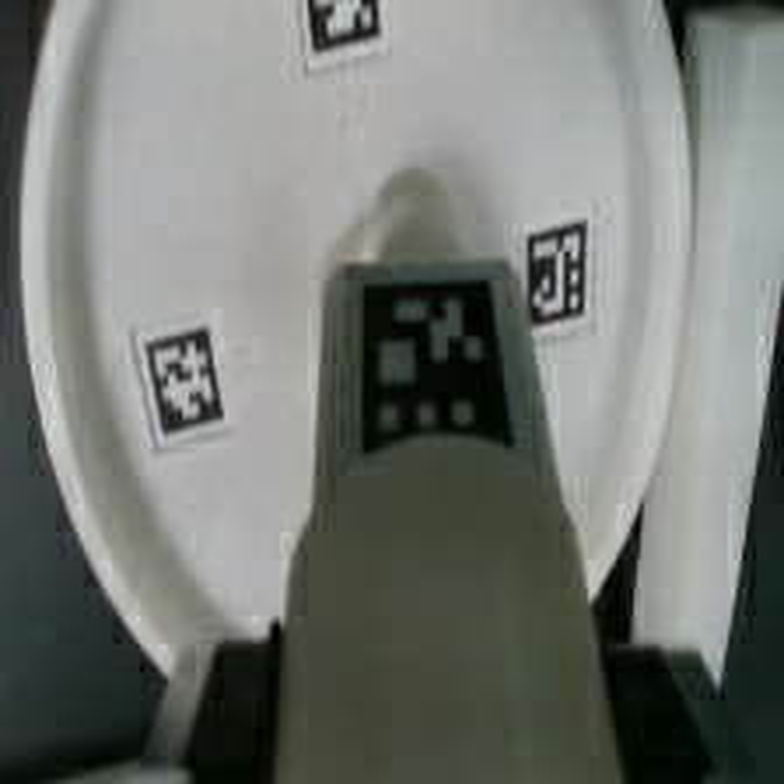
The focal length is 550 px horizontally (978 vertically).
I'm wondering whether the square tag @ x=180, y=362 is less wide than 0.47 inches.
Nope.
